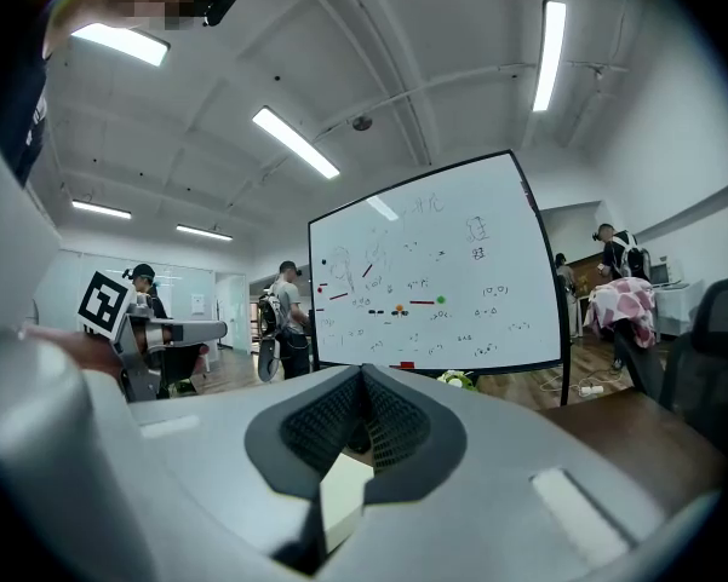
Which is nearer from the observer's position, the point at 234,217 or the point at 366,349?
the point at 366,349

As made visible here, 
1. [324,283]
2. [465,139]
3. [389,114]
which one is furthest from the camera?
[465,139]

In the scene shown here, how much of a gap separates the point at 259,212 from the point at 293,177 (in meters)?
1.610

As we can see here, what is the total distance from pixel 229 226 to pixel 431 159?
17.036ft

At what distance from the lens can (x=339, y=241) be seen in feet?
3.347

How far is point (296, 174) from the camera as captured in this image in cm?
306.1

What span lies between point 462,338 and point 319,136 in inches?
92.38

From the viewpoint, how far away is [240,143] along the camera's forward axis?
6.768 feet

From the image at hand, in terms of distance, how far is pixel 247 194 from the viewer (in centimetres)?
331.5

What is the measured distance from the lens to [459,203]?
27.30 inches

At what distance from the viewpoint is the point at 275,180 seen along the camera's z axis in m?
3.131

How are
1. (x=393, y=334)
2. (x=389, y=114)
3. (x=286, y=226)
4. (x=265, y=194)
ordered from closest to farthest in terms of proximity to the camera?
(x=393, y=334), (x=389, y=114), (x=265, y=194), (x=286, y=226)

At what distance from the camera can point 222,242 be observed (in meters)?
4.191

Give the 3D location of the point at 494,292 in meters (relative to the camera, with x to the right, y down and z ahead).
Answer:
(0.510, 0.011, 0.626)

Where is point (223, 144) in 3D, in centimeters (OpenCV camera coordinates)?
(-229.3, -233.6, 197.9)

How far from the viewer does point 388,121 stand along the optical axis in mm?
2019

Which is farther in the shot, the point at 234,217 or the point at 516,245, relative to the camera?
the point at 234,217

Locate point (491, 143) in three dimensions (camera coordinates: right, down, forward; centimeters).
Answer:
(220.7, -250.3, 218.9)

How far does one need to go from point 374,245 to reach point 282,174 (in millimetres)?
3354

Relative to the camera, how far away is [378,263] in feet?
2.924

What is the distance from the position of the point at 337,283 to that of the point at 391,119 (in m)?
2.657

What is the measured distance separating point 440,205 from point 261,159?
3.409 meters

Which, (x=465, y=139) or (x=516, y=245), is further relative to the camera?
(x=465, y=139)
